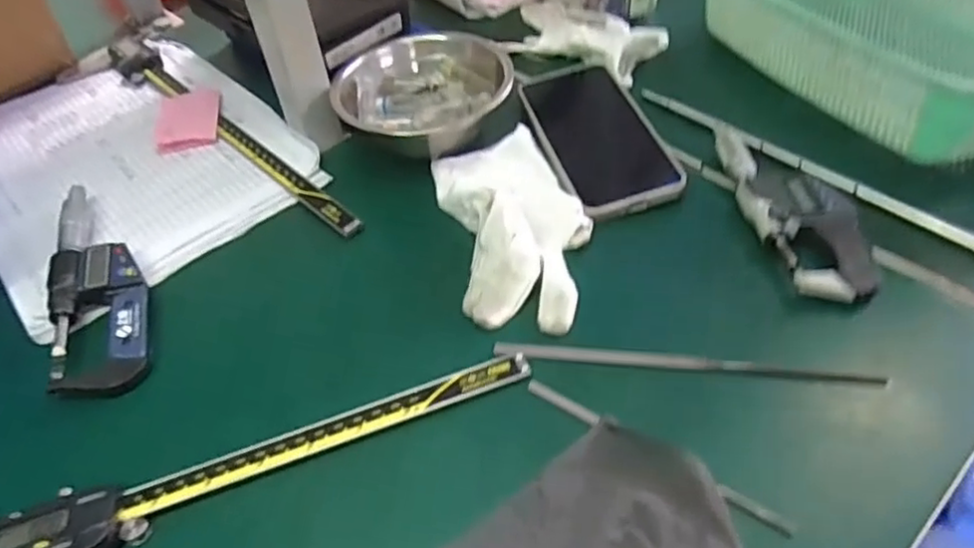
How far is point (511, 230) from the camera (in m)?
0.411
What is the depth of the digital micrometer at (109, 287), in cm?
42.9
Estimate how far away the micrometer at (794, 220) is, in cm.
41.6
